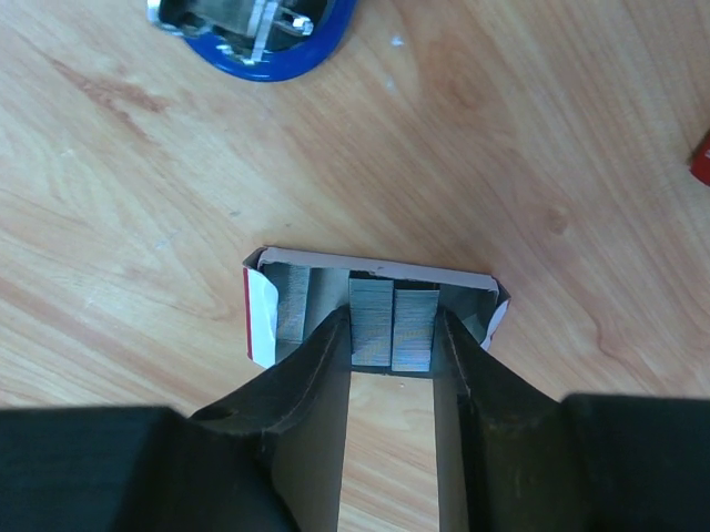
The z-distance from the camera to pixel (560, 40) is 9.7cm.
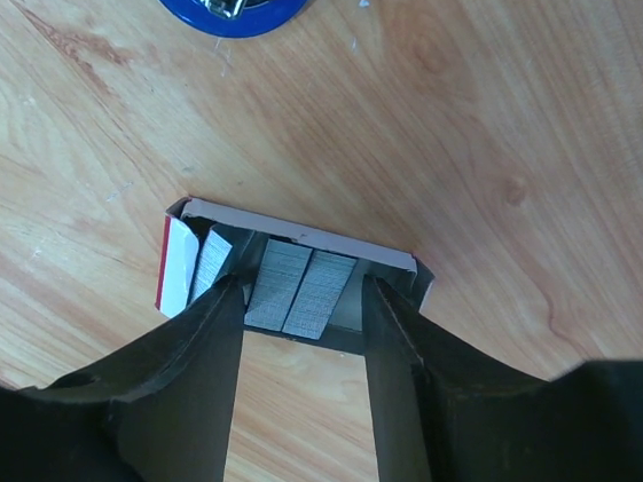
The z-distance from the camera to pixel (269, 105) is 11.6cm.
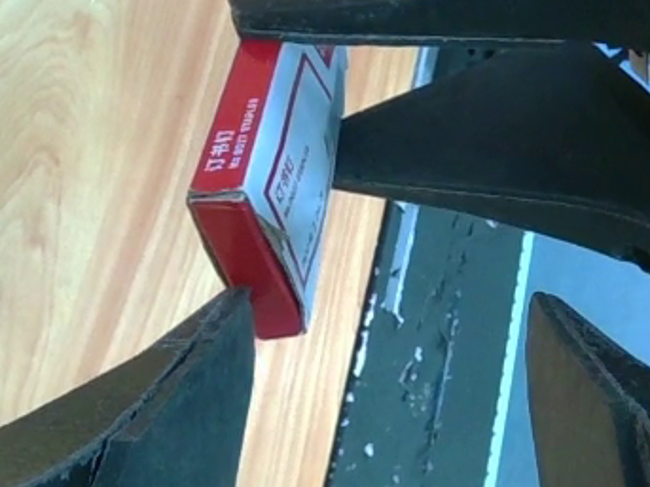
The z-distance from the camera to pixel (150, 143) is 30.6cm.
